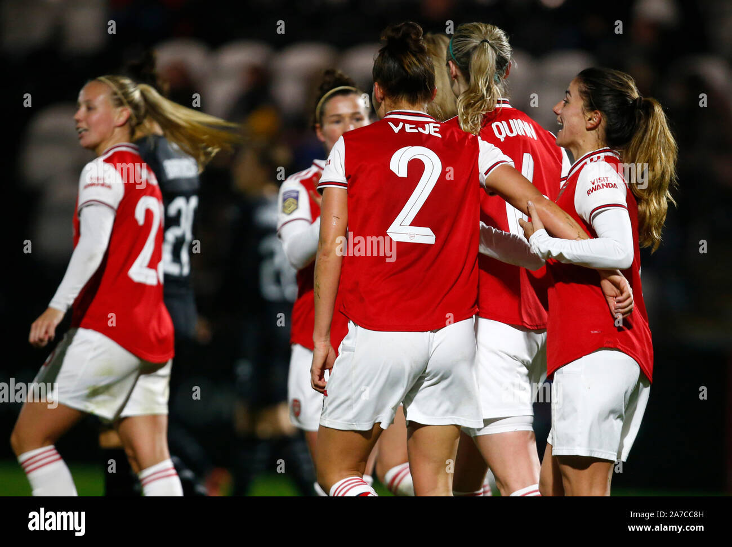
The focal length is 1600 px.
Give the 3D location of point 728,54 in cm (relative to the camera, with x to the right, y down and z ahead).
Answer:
(314, -190, 1383)

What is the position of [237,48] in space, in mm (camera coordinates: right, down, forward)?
(-1216, -2135, 15148)

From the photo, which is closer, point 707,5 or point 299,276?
point 299,276

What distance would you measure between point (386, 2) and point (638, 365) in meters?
9.64

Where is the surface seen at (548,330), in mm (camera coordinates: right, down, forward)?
(657, 205, 5738)

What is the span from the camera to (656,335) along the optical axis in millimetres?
11898

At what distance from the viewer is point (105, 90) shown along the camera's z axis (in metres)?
7.77

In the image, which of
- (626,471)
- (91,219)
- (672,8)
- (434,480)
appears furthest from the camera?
(672,8)

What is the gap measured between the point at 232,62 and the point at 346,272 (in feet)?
32.6

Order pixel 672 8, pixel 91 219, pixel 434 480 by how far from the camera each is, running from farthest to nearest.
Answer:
pixel 672 8
pixel 91 219
pixel 434 480

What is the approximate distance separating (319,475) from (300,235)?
1791 mm

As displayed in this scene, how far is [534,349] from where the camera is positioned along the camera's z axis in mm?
6281

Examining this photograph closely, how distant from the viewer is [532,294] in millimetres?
6246

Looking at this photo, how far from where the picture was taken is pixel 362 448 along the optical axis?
526 centimetres

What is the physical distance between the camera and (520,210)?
552 centimetres

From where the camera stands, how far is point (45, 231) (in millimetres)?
13344

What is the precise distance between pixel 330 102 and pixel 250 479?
3.55 meters

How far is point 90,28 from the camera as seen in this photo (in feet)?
48.7

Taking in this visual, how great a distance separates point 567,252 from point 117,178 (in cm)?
275

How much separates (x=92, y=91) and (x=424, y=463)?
3281mm

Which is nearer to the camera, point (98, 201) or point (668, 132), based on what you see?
point (668, 132)

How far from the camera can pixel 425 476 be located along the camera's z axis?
17.2 feet

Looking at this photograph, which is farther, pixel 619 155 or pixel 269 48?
pixel 269 48
